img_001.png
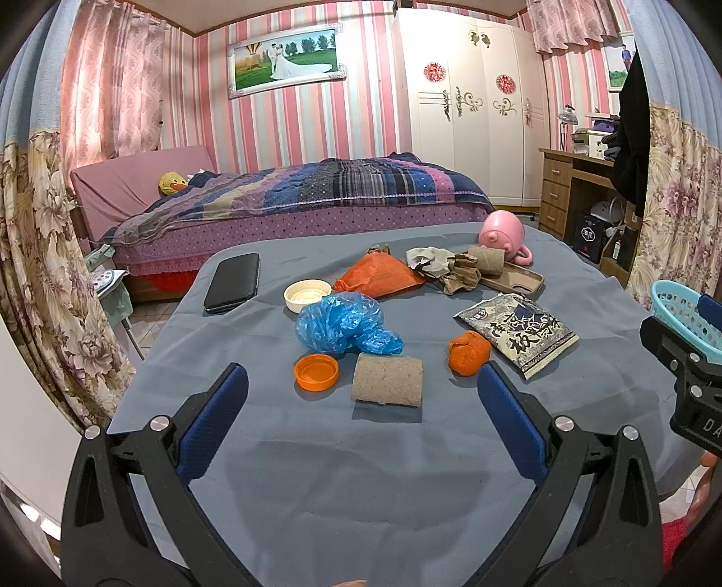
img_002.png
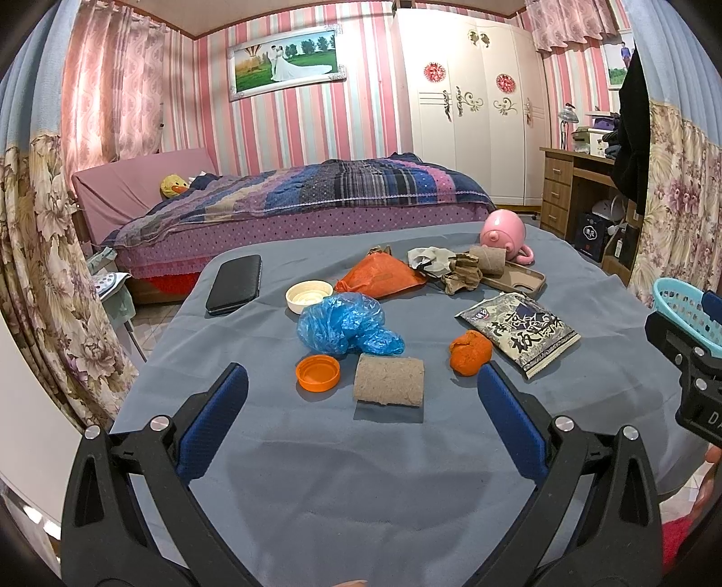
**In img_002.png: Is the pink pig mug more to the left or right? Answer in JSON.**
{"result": "right"}

